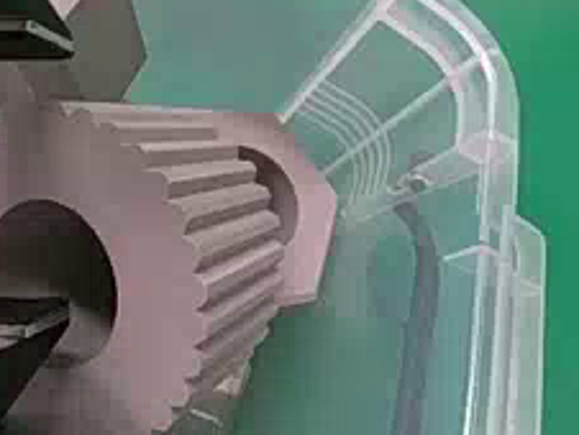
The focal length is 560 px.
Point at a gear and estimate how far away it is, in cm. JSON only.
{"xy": [111, 216], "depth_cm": 14.6}
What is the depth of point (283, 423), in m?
0.204
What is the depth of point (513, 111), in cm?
19.1
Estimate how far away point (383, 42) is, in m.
0.208
